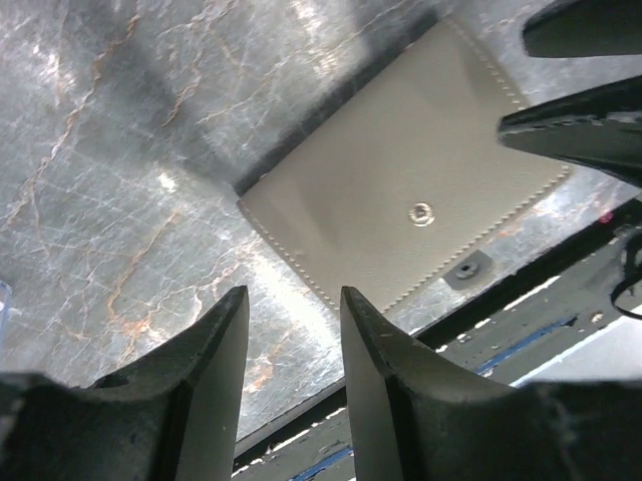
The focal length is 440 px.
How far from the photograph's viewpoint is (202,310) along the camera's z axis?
210 mm

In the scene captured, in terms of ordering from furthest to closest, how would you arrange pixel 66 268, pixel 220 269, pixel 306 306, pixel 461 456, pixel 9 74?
1. pixel 306 306
2. pixel 220 269
3. pixel 66 268
4. pixel 9 74
5. pixel 461 456

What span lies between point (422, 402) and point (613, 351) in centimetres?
46.3

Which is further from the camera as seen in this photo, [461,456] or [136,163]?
[136,163]

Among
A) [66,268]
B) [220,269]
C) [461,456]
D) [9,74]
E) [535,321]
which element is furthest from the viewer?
[535,321]

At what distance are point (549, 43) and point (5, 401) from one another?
0.508 feet

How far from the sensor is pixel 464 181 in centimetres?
16.1

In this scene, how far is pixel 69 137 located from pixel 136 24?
44 millimetres

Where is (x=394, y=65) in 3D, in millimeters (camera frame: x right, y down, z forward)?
(26, -63, 158)

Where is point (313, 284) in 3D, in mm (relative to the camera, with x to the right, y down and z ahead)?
(-3, 18, 175)

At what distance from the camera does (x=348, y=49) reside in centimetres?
15.8

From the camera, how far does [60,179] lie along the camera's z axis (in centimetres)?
14.9

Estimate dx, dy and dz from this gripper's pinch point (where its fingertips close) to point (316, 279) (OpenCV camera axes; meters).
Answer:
(0.007, -0.004, 0.026)

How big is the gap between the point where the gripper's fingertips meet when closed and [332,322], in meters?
0.108

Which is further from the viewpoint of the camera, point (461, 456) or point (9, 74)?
point (9, 74)

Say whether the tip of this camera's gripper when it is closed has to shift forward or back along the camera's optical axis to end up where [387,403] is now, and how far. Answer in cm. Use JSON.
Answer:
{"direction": "back", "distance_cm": 7.7}

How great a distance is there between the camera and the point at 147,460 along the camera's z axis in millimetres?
55

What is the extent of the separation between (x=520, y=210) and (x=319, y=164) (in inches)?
3.00

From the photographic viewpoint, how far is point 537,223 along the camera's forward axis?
0.859 feet

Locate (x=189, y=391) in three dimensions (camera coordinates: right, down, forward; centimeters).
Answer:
(-2.1, 2.4, 6.7)

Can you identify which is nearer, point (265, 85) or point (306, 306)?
point (265, 85)

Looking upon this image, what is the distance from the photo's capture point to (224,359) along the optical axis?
95 mm

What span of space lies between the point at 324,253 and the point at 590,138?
0.094 meters

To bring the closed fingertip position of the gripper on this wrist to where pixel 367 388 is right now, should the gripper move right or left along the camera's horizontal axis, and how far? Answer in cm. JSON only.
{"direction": "right", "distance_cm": 1.9}

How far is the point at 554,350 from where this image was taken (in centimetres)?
37.0

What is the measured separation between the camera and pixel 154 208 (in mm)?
168

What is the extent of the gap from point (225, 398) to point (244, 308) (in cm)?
3.7
